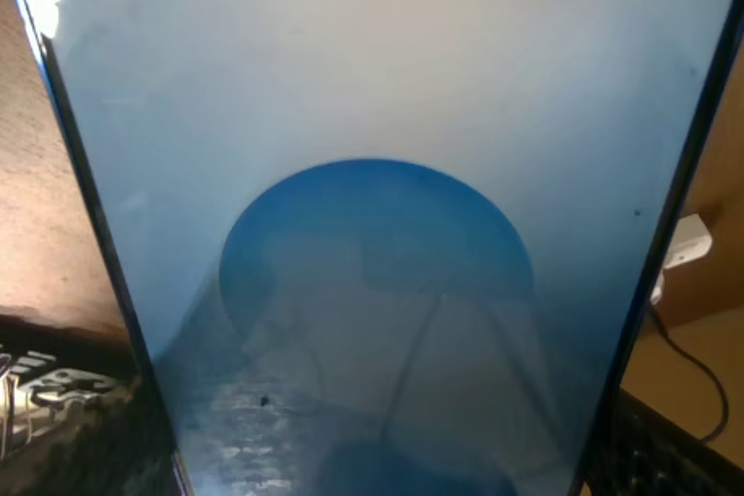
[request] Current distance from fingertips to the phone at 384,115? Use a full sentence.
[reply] The straight-line distance between the gripper tips and the phone at 384,115 is 56 millimetres.
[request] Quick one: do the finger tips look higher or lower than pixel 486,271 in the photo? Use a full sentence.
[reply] The finger tips are lower in the photo.
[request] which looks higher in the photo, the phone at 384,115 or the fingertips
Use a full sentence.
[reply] The phone at 384,115 is higher in the photo.
